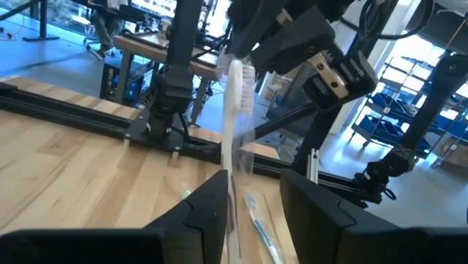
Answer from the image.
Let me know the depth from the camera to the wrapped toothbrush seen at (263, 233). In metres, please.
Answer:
Around 0.408 m.
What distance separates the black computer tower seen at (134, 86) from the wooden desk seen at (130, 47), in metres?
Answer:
Just about 0.894 m.
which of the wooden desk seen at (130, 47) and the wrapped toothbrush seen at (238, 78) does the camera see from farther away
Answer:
The farther one is the wooden desk.
